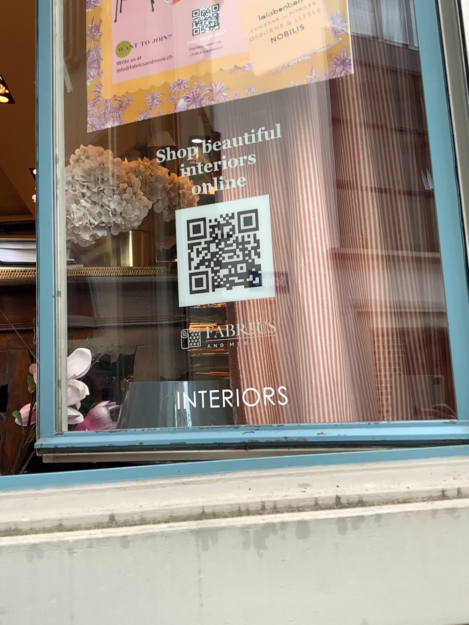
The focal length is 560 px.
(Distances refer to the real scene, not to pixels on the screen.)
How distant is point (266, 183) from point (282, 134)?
0.11 m

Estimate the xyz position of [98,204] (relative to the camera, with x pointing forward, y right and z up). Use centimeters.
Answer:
(145, -35, 28)

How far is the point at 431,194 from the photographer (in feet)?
4.25

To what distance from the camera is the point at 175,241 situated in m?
1.19

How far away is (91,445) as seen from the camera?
45.1 inches

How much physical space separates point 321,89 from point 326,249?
40 cm

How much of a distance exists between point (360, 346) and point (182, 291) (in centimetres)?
39

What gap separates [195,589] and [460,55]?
3.09ft

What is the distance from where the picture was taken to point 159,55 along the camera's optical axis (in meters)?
1.23

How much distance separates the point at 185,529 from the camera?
2.16 feet

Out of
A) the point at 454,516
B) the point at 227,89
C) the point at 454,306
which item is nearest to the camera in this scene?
the point at 454,516

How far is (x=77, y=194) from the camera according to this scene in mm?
1445

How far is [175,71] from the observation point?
122 centimetres

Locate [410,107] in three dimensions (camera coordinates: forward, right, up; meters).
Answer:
(1.34, 0.42, 0.49)

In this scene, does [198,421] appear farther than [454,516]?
Yes

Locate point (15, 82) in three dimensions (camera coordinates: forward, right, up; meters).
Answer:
(3.57, -1.40, 1.47)

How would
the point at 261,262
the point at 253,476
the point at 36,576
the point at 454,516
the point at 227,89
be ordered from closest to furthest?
the point at 36,576, the point at 454,516, the point at 253,476, the point at 261,262, the point at 227,89

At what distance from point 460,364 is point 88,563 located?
639 millimetres

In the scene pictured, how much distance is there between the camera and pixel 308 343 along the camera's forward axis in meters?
1.17

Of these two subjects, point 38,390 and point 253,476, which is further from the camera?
point 38,390

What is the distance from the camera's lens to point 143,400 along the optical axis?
1.19 meters

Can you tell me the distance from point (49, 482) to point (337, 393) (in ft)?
1.99
